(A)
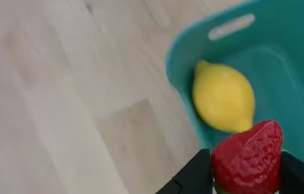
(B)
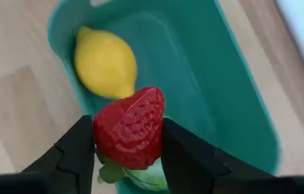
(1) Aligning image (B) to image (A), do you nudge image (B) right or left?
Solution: right
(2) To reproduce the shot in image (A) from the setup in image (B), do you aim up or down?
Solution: up
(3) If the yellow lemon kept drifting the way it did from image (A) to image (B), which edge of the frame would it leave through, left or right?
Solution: left
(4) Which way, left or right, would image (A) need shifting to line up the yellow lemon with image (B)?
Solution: left
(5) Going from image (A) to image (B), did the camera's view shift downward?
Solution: yes
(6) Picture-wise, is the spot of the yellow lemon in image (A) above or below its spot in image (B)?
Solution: below
